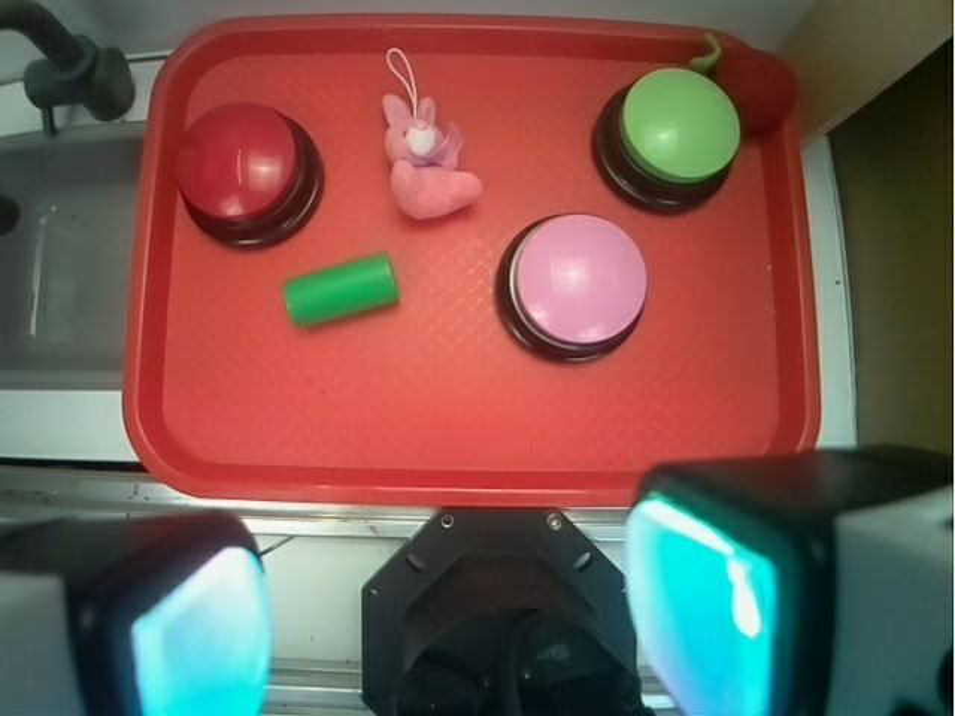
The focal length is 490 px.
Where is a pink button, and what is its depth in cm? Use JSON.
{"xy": [578, 282], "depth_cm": 26.6}
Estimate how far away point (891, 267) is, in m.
0.28
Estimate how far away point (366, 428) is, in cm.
29.4
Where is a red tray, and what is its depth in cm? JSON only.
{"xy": [448, 431], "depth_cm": 29.4}
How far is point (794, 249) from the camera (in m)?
0.29
